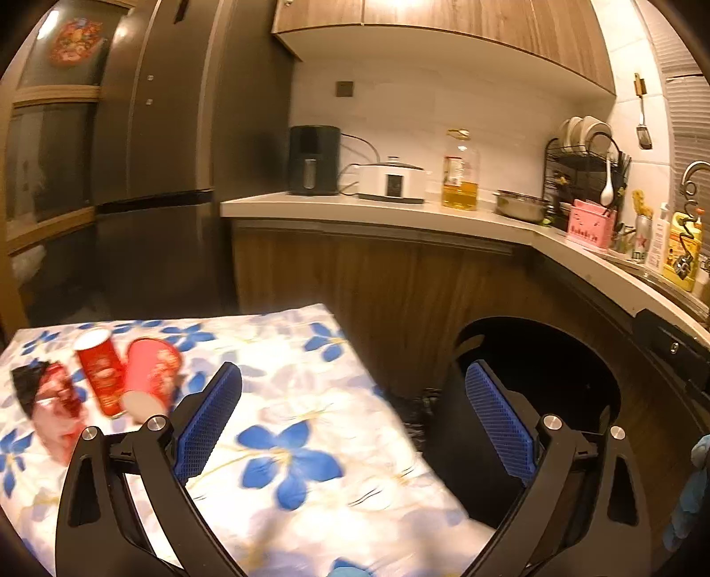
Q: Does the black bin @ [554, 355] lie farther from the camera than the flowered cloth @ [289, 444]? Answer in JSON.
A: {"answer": true}
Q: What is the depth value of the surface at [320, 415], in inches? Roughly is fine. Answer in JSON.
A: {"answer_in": 11}
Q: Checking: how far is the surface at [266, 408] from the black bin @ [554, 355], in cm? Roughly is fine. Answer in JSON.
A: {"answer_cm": 39}
